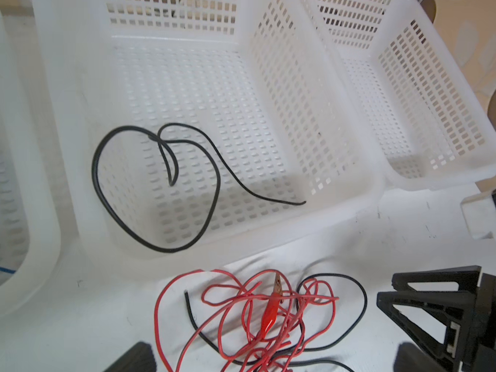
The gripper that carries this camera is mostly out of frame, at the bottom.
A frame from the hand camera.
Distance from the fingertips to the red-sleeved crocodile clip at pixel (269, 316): 0.155 m.
